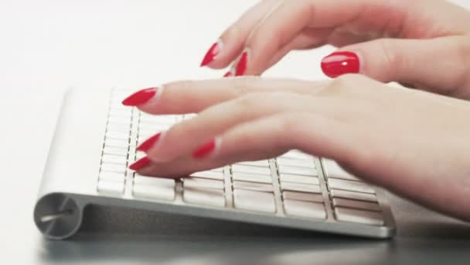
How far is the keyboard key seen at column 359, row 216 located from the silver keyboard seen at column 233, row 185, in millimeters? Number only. 44
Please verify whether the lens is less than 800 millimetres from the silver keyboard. Yes
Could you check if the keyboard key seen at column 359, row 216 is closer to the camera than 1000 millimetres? Yes
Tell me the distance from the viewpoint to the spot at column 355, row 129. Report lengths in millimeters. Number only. 432
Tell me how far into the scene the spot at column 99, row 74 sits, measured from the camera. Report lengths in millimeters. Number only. 616
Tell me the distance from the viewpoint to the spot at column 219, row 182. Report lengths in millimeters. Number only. 443
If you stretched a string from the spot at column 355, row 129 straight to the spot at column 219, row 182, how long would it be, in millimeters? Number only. 51
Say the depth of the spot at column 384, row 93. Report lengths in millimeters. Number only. 453
